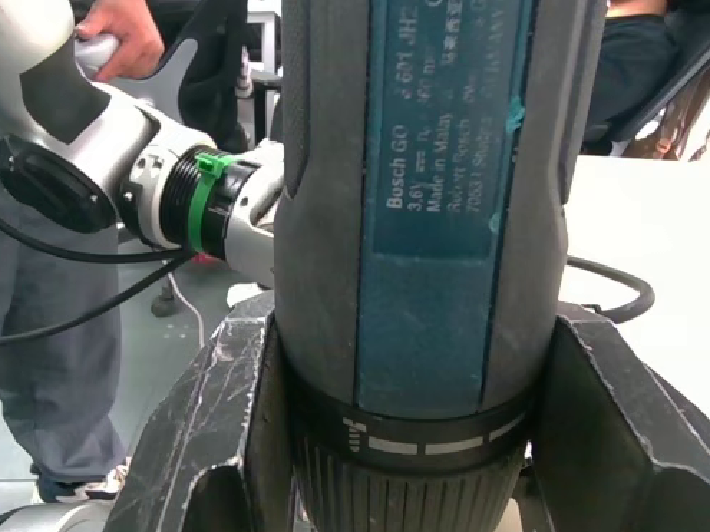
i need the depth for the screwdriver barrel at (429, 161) From the viewpoint of this photo, the screwdriver barrel at (429, 161) is 59 mm away.
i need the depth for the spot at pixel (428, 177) From the viewpoint of this photo, the spot at pixel (428, 177) is 60 mm away.
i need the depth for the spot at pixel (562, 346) From the viewpoint of this photo, the spot at pixel (562, 346) is 71 mm away.
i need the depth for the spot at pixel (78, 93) From the viewpoint of this photo, the spot at pixel (78, 93) is 272 mm away.
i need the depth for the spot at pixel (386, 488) From the viewpoint of this photo, the spot at pixel (386, 488) is 76 mm away.
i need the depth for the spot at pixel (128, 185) From the viewpoint of this photo, the spot at pixel (128, 185) is 286 mm away.
